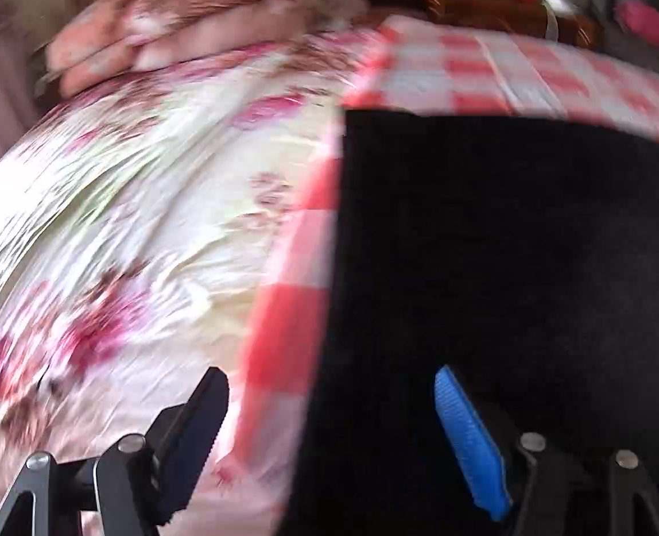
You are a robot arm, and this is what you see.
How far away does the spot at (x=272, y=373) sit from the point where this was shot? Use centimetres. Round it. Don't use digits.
Fifteen centimetres
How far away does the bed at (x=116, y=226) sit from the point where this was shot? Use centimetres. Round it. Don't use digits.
Forty-eight centimetres
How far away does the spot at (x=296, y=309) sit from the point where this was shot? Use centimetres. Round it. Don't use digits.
Seventeen centimetres
